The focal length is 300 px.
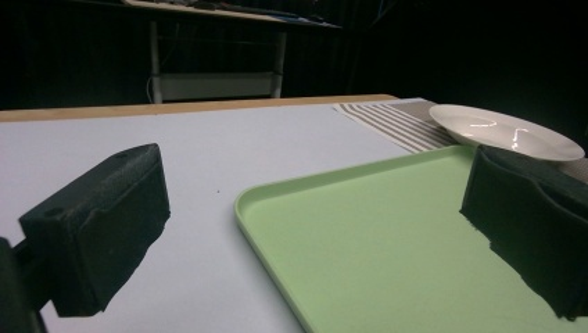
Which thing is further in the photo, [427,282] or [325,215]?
[325,215]

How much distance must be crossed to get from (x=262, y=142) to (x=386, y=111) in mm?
304

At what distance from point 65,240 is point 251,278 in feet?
0.545

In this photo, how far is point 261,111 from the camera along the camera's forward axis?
50.4cm

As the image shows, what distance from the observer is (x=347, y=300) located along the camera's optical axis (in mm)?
197

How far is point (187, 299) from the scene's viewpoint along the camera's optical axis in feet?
0.612

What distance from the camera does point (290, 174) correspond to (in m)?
0.336

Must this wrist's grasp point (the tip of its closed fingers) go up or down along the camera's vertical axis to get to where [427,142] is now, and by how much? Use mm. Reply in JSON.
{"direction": "up", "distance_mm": 34}

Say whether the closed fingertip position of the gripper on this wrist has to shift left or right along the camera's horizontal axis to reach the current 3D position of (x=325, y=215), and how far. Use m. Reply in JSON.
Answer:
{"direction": "right", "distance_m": 0.023}

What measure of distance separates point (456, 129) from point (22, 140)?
60.7 cm

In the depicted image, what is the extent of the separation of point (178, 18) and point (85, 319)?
126.6cm

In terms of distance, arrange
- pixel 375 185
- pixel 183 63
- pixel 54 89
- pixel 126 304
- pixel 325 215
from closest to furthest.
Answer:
1. pixel 126 304
2. pixel 325 215
3. pixel 375 185
4. pixel 54 89
5. pixel 183 63

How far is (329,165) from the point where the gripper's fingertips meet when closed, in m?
0.259

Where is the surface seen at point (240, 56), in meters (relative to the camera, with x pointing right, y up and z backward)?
(-0.357, 0.736, -1.999)

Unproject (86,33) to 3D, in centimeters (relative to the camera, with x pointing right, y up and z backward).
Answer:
(-100.2, 64.1, -144.1)

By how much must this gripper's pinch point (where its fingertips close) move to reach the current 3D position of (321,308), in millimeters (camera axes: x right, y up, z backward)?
(12, -95, -83)

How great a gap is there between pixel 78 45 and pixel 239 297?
174.2 centimetres

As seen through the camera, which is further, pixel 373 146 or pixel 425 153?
pixel 373 146

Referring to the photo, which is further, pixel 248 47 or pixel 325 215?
pixel 248 47

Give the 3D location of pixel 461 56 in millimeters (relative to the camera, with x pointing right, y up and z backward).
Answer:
(508, 337, -910)

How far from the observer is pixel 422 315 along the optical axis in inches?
7.65

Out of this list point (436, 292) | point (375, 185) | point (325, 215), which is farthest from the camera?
point (375, 185)

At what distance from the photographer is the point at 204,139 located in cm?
38.2

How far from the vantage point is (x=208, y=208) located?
0.265m

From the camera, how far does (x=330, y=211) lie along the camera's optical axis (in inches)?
10.99

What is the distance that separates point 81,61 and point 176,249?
1.691 meters

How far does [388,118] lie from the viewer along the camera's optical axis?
55.3cm
